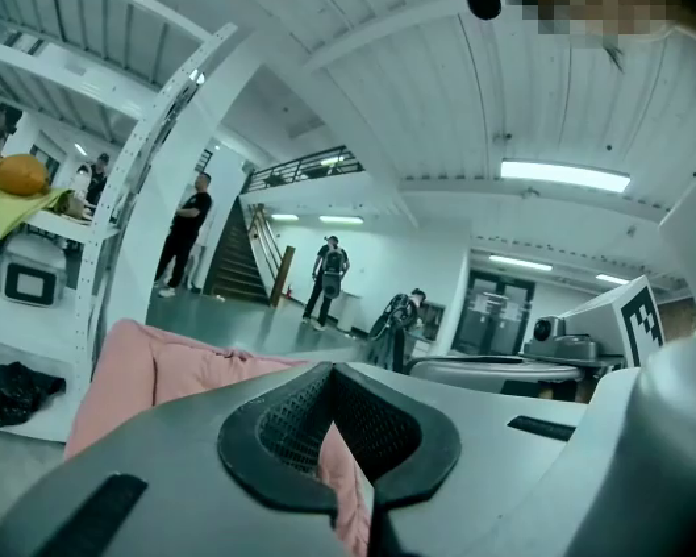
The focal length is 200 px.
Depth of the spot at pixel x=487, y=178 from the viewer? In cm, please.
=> Roughly 203.8cm.
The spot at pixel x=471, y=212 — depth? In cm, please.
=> The depth is 293.9cm.
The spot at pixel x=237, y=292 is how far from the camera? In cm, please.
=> The camera is 325.4cm from the spot at pixel x=237, y=292.
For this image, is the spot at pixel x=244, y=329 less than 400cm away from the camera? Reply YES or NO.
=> YES.
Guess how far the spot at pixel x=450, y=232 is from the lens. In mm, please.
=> It's about 3409mm away.
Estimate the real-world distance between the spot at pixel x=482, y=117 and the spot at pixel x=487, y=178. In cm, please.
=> About 94.2cm apart.
